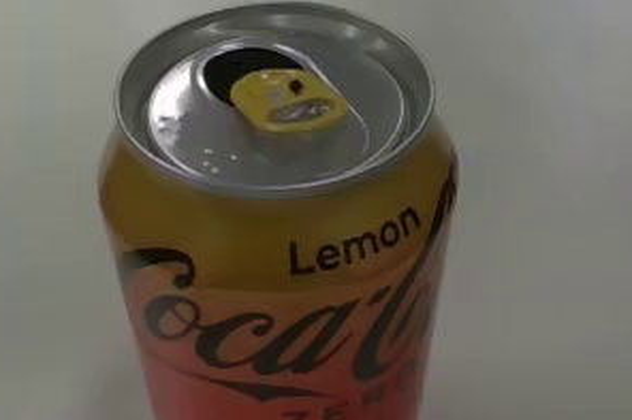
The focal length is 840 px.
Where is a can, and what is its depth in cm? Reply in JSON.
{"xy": [285, 282], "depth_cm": 13.5}
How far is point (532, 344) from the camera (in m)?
0.259
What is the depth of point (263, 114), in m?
0.140
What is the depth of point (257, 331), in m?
0.142
